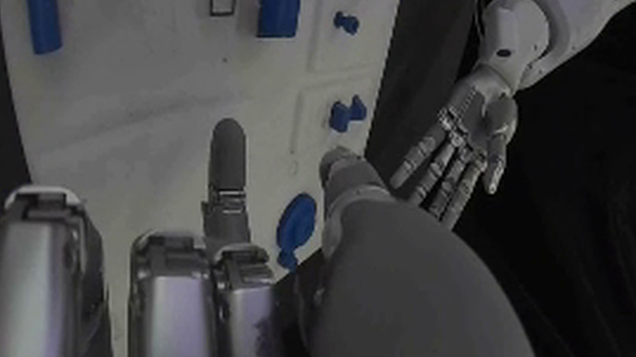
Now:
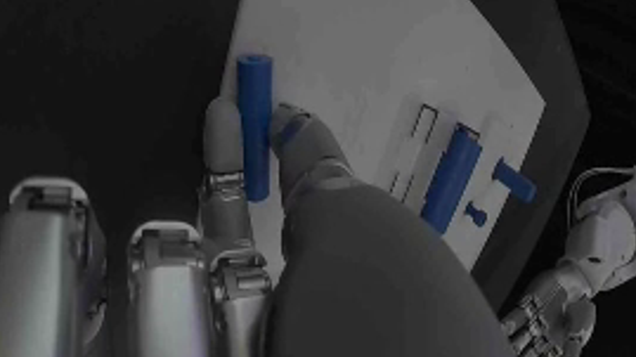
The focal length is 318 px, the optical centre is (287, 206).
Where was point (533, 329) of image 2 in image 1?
[455, 141]
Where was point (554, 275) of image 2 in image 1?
[468, 81]
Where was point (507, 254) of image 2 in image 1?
[418, 78]
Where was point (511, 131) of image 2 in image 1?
out of view
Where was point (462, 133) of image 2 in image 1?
out of view
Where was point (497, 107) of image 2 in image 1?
out of view
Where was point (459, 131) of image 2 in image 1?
out of view
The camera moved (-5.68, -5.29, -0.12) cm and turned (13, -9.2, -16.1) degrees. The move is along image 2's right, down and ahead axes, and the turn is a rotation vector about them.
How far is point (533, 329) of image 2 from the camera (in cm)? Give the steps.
Match in image 1: (455, 141)
Lens distortion: too large to triangulate
Depth ≈ 34.5 cm
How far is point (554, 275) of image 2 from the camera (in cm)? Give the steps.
Match in image 1: (468, 81)
Lens distortion: too large to triangulate
Depth ≈ 35.9 cm
